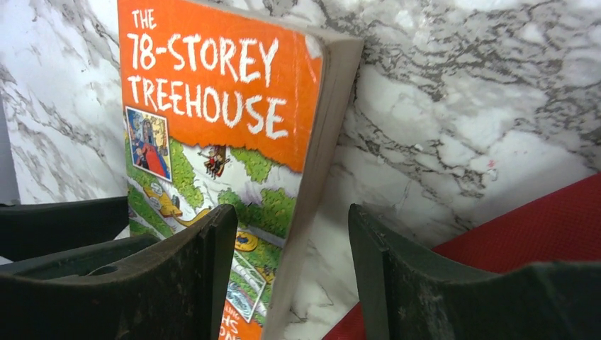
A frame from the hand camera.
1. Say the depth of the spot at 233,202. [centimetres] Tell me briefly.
Maybe 15.4 cm.
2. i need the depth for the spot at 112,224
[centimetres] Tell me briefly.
22.3 cm.
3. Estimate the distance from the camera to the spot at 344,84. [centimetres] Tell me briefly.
12.4 cm or so.
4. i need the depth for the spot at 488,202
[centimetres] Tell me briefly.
Around 12.1 cm.
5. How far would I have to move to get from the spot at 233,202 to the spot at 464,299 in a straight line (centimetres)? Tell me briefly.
roughly 12.3 cm
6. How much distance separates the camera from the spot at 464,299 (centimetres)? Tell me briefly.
Somewhere near 4.6 cm.
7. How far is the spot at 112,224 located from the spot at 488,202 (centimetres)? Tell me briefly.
approx 23.7 cm
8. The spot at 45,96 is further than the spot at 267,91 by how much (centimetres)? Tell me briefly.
The spot at 45,96 is 15.7 cm farther back.
